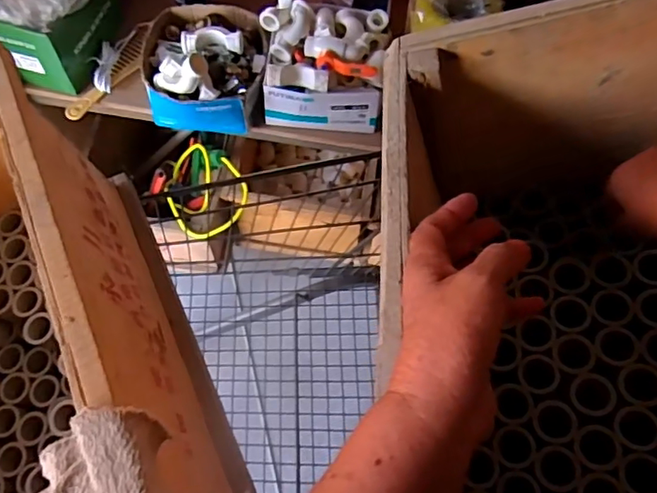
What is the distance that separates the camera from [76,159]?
54.1 centimetres

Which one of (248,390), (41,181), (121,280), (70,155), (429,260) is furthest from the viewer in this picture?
(248,390)

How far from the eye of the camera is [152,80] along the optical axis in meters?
0.886

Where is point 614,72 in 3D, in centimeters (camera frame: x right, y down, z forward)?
(21.4, -13.1, 41.1)

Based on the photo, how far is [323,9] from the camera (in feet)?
3.133

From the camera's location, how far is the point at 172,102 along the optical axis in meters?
0.885

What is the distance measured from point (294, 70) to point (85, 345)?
65.5 centimetres

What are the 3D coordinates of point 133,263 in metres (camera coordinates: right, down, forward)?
(-0.195, 0.017, 0.543)

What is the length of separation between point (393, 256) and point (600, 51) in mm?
224

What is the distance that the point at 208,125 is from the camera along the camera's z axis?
35.86 inches

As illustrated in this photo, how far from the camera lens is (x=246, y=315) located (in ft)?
3.132

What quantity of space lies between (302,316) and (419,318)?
2.356ft

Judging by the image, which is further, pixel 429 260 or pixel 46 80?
pixel 46 80

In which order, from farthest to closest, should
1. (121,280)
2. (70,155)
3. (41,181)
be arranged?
(70,155)
(121,280)
(41,181)

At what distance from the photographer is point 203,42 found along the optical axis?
36.51 inches

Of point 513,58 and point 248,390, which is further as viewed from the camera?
point 248,390

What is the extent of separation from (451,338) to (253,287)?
755mm

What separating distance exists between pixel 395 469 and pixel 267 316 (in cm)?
74.5

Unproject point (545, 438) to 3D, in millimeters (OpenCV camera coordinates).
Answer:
(166, 146, 424)

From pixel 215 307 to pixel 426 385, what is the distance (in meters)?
0.744

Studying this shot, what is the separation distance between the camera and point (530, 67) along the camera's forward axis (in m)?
0.402

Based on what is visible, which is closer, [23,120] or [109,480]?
[109,480]

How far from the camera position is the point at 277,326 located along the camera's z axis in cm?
95.5
